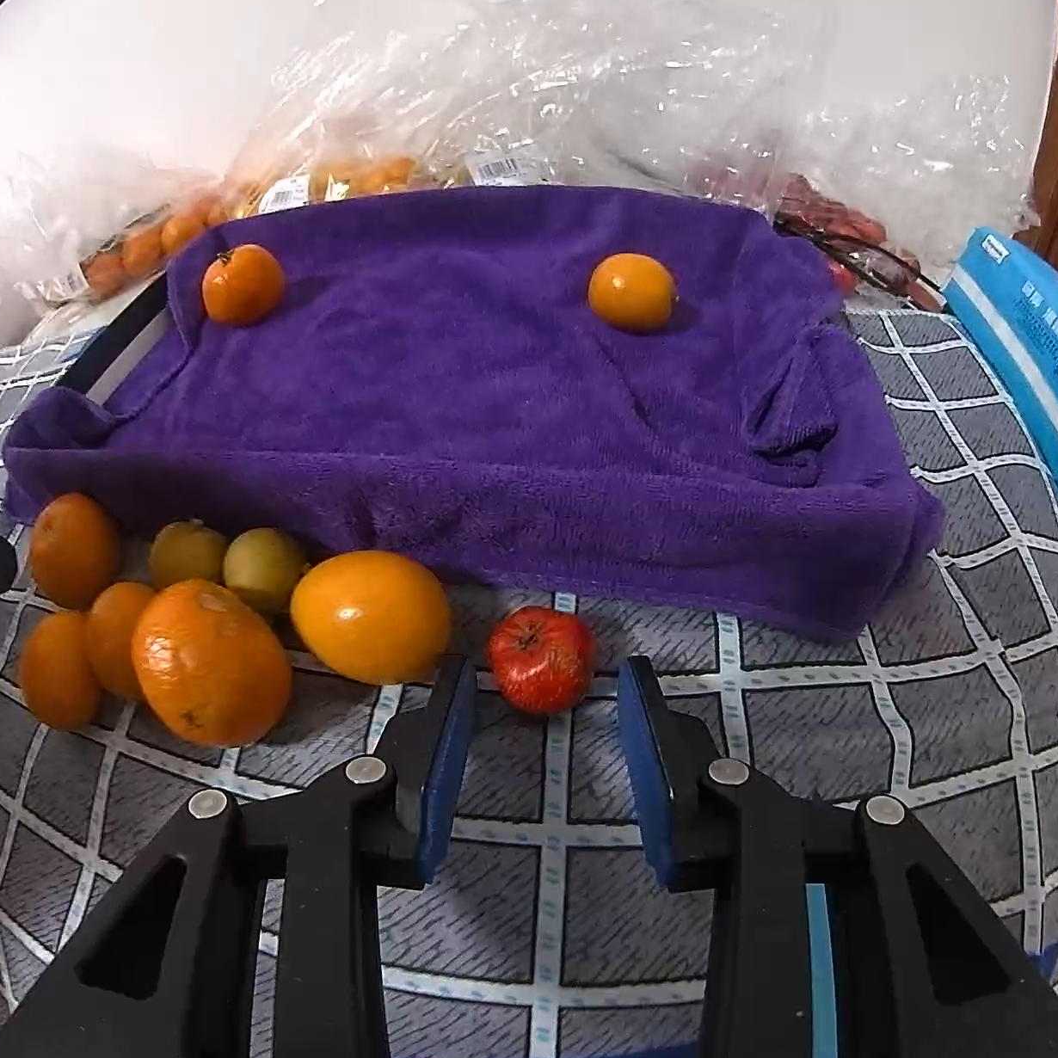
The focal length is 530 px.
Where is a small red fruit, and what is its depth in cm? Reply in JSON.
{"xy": [541, 656], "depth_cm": 11.1}
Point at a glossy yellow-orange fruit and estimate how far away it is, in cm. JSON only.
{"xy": [372, 616], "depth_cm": 10.9}
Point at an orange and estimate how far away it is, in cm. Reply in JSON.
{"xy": [242, 285], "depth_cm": 19.8}
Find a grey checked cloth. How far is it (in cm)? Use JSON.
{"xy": [924, 725], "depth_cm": 10.5}
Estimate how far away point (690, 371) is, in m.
0.183
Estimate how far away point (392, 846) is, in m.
0.062
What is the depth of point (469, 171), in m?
0.255
